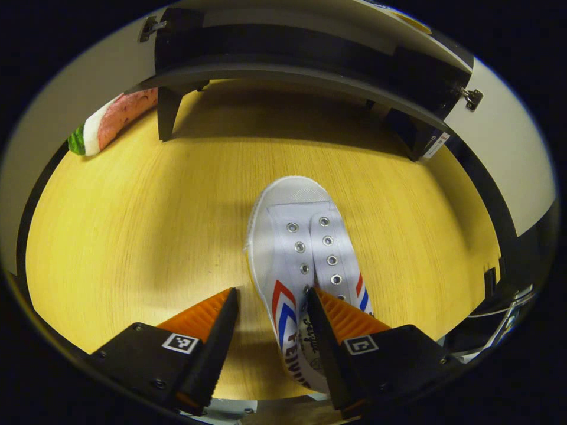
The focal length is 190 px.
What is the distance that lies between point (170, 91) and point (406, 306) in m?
0.416

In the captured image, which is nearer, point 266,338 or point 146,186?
point 266,338

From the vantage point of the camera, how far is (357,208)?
8.46 inches

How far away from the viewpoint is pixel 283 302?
0.123 meters

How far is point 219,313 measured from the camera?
104 mm

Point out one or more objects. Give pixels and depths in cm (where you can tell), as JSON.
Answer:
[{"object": "white shoe", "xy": [305, 254]}, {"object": "wooden floor", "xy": [145, 224], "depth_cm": 16.0}, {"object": "shoe cabinet", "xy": [299, 65]}]

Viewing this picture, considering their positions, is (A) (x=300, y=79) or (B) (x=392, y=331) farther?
(A) (x=300, y=79)

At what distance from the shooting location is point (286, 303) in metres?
0.123

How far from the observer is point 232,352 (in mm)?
118

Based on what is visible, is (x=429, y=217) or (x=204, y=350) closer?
(x=204, y=350)

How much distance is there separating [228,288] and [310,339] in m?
0.083

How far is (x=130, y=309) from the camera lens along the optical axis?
11.4 cm

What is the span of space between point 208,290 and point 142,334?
0.088 metres

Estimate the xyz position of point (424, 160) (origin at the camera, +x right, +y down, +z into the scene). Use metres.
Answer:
(0.317, -0.131, 0.320)

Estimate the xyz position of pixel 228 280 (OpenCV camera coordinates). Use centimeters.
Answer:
(-4.8, 6.8, 15.1)

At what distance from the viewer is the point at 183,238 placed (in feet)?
0.531

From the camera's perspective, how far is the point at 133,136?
0.218 m

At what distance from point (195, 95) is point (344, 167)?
0.349 metres
